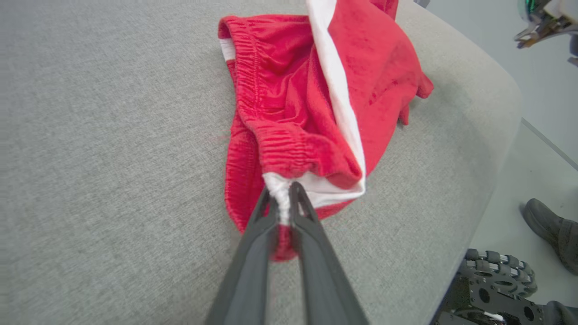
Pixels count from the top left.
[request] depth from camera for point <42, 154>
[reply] 11.8 centimeters
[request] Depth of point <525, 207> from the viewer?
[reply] 70.4 centimeters
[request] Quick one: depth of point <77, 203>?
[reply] 11.2 centimeters
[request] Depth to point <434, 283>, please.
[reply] 15.6 centimeters
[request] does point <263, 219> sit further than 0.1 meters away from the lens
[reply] No
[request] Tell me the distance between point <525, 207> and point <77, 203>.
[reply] 108.6 centimeters
